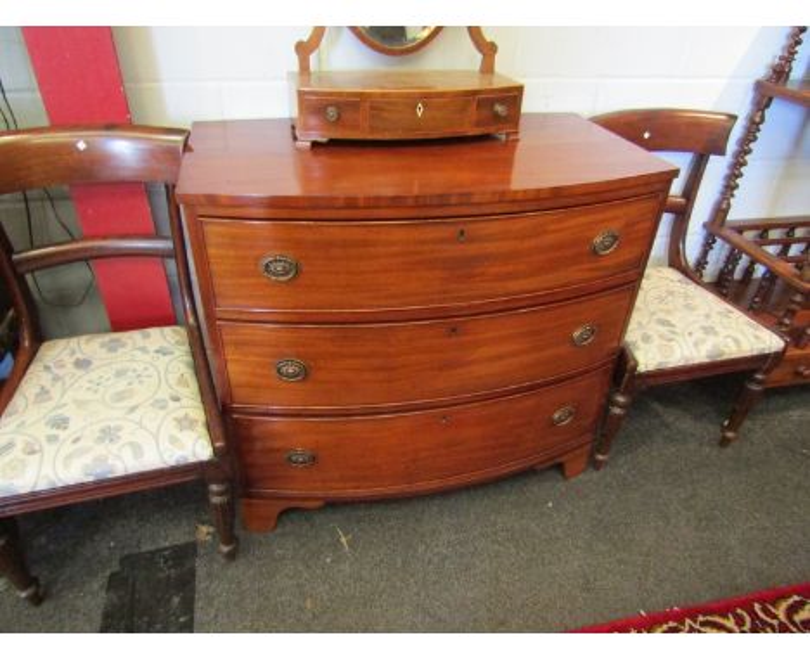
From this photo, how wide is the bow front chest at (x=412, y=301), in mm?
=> Maybe 976 mm.
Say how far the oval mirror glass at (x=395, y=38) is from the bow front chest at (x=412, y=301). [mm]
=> Estimated: 706 mm.
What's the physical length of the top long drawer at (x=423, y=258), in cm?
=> It's about 90.0 cm long.
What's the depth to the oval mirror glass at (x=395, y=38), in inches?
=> About 67.9 in.
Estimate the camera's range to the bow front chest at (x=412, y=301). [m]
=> Depth: 1.472 m.
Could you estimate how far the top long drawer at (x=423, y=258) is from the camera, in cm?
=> That's 141.7 cm.
